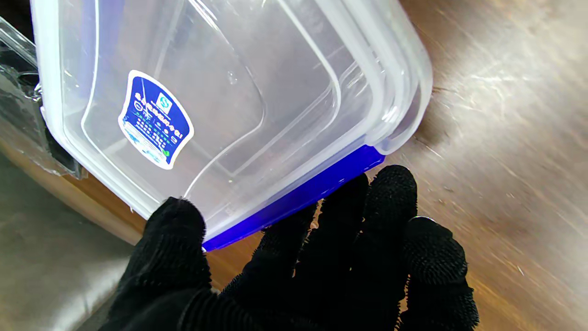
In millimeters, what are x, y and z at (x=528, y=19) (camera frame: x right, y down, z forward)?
(94, -61, 96)

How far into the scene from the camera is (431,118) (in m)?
0.13

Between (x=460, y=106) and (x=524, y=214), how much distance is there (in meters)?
0.08

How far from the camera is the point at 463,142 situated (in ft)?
0.44

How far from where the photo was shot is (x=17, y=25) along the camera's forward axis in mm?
196

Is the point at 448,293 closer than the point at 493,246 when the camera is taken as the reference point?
Yes

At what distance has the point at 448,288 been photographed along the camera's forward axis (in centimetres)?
8.8

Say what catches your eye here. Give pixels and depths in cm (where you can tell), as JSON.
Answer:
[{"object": "blue clasp", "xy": [299, 197], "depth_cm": 12.2}, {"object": "box", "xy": [229, 92]}]

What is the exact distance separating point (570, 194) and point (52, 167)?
1.423 feet

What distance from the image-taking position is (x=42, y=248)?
0.37m

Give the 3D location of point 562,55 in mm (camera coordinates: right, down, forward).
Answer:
(110, -48, 98)

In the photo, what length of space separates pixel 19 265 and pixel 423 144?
1.718 ft

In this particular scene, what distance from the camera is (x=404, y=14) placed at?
0.11 meters

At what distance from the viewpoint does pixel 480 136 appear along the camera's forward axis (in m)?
0.13

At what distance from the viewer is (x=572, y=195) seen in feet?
0.41

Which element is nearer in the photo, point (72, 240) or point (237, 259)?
point (237, 259)

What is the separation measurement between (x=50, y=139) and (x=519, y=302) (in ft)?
1.38

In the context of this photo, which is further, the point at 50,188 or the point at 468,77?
the point at 50,188
